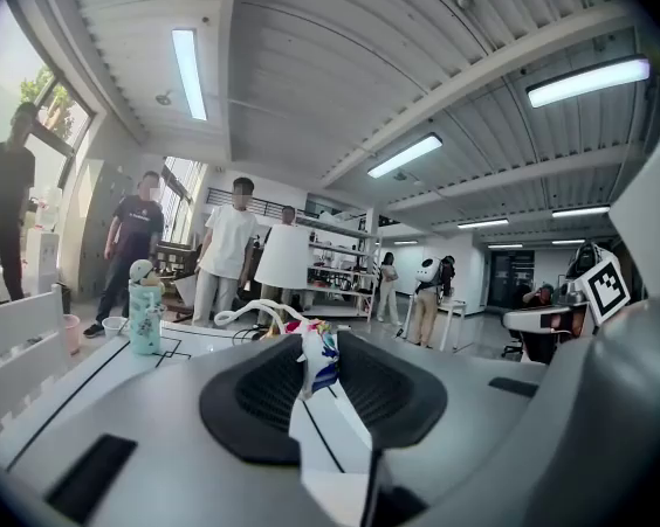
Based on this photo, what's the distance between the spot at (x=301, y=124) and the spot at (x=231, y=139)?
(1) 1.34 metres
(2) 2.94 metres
(1)
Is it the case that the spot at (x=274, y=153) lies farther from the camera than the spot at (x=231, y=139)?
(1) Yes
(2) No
(1)
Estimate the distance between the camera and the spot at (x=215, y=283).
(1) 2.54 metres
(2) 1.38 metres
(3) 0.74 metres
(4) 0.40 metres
(2)
